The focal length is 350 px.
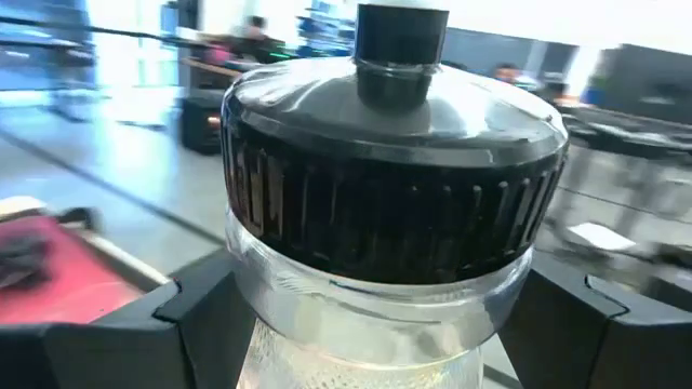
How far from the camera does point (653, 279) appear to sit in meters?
2.254

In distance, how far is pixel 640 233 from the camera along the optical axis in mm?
2964

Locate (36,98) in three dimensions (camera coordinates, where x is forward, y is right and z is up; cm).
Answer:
(377.5, -333.4, 99.9)

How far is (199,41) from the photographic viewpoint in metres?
3.612

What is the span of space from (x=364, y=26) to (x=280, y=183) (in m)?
0.035

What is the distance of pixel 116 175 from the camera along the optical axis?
279.8 centimetres

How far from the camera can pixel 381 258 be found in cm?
6.2

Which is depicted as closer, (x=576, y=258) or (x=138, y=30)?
(x=576, y=258)

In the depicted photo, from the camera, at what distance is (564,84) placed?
3.384 meters

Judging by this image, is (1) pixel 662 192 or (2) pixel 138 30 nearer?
(1) pixel 662 192

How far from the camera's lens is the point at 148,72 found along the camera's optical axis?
14.288 ft

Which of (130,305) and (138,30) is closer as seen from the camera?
(130,305)

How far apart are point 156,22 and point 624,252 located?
17.116 ft

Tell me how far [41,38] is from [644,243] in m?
5.996

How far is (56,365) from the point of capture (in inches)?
1.45

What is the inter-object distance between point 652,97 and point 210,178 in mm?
3626

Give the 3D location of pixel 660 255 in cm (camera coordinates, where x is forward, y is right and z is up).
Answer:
(248.8, 226.1, -46.2)

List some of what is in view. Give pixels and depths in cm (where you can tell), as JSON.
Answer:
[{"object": "ribbed black cap", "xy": [395, 195], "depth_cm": 5.6}, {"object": "clear bottle", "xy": [389, 325]}]
